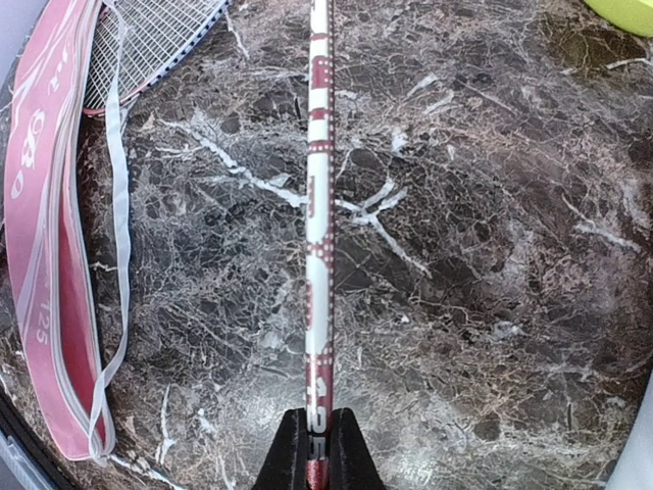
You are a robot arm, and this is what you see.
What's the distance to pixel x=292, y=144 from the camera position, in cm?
Roughly 21.1 cm.

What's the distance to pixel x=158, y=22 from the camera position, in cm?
Roughly 27.1 cm.

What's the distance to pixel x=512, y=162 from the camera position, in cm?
Roughly 17.0 cm.

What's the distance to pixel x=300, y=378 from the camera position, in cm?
Roughly 19.1 cm.

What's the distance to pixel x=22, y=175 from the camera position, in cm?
Roughly 29.2 cm.

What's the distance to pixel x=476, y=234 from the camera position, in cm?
Roughly 17.3 cm.

